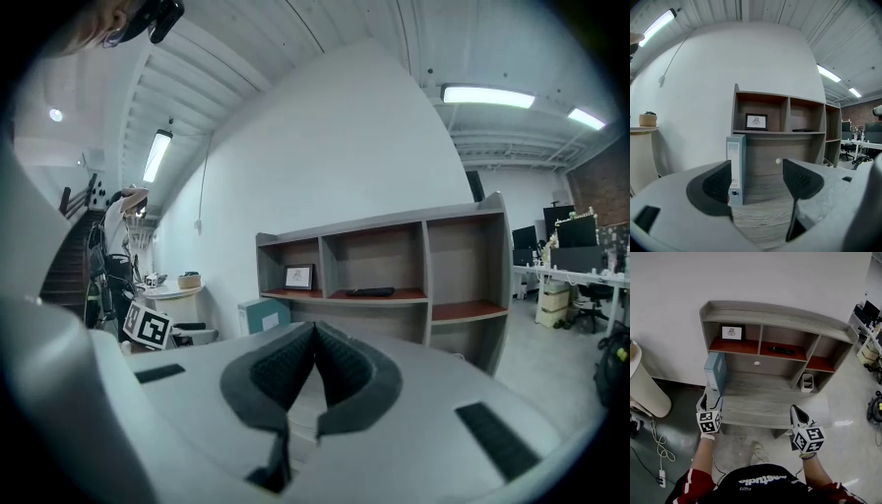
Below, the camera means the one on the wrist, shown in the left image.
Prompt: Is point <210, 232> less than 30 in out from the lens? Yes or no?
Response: no

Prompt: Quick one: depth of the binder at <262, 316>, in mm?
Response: 517 mm

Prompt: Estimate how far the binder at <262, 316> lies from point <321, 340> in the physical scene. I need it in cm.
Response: 50 cm

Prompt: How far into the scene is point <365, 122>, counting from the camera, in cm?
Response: 53 cm

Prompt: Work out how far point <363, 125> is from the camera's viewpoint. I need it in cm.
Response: 53 cm

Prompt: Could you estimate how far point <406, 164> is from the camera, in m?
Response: 0.46 m

